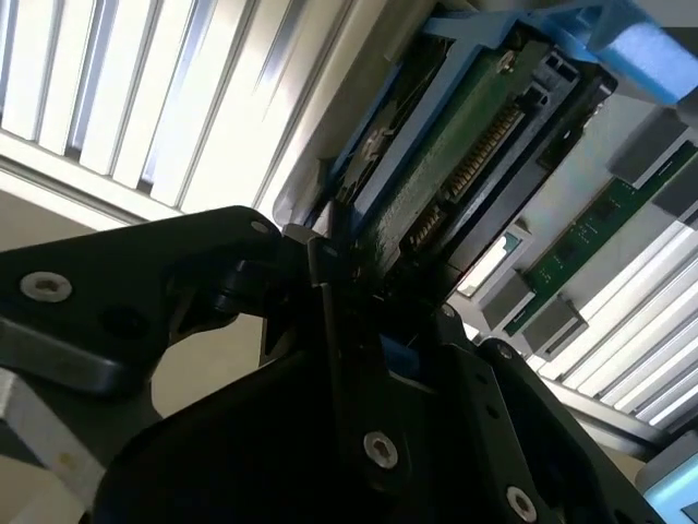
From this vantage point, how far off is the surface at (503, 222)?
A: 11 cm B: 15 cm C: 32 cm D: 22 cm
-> A
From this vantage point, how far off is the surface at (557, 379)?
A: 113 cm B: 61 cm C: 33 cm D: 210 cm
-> C
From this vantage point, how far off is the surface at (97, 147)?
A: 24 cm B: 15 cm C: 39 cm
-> A
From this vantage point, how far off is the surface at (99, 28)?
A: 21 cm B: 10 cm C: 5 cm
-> A
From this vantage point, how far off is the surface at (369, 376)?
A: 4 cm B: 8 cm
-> B
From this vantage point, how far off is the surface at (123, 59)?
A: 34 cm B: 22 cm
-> B
